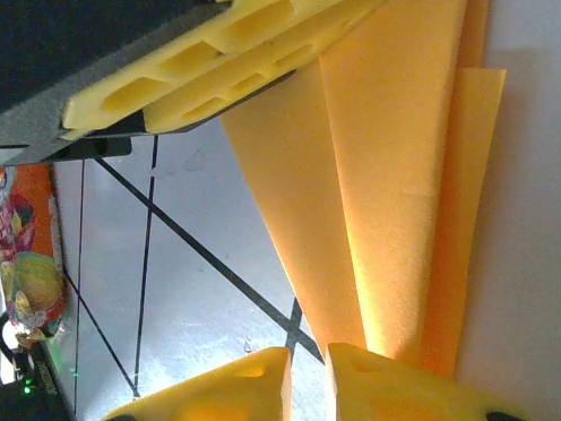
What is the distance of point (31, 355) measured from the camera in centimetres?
40.5

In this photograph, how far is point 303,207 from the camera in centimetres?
11.5

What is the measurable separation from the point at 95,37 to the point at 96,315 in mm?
251

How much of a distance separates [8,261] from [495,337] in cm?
35.8

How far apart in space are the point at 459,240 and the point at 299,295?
1.95 inches

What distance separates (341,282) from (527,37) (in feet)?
0.209

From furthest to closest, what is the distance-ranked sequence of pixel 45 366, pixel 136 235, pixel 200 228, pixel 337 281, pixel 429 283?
pixel 45 366
pixel 136 235
pixel 200 228
pixel 337 281
pixel 429 283

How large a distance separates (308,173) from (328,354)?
0.154ft

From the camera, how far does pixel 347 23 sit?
0.090 meters

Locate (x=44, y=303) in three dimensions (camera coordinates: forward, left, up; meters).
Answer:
(0.303, 0.157, -0.062)

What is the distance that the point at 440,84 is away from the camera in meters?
0.081

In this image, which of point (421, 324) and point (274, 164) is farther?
point (274, 164)

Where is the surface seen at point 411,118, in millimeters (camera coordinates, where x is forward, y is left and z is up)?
(87, -26, 18)

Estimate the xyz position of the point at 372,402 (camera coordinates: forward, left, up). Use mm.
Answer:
(68, -14, -29)

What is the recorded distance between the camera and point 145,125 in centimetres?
9.6

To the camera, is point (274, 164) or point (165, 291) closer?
point (274, 164)

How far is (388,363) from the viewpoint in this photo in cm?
7.9

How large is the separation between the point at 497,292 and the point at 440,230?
1.5cm

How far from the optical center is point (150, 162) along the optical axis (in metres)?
0.193

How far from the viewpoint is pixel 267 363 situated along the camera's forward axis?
0.265ft

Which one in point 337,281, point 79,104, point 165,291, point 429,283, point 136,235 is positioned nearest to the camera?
point 79,104

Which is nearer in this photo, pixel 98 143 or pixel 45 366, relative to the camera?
pixel 98 143

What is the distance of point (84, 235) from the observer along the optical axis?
0.919 feet
